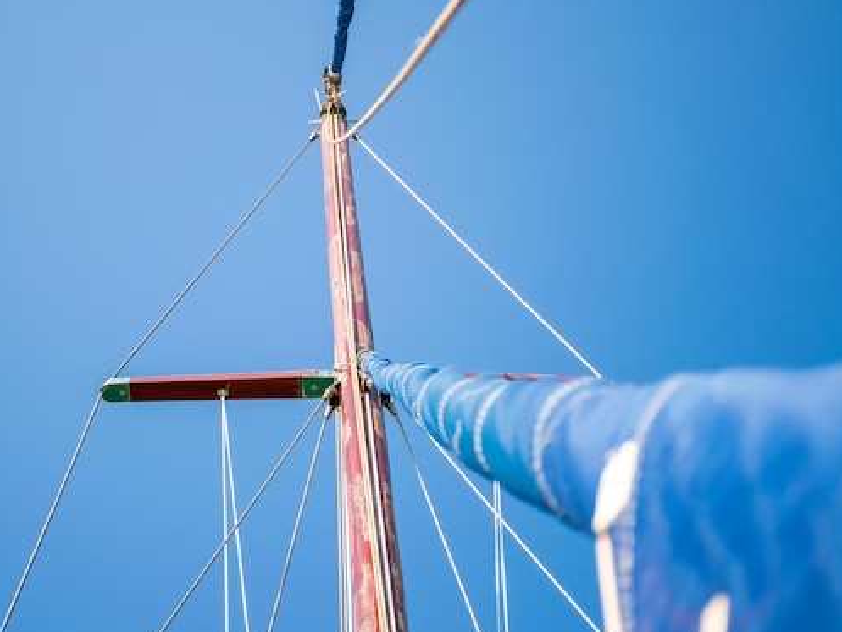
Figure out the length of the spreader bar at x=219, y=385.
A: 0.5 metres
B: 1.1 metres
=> B
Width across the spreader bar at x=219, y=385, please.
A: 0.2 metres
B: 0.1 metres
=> B
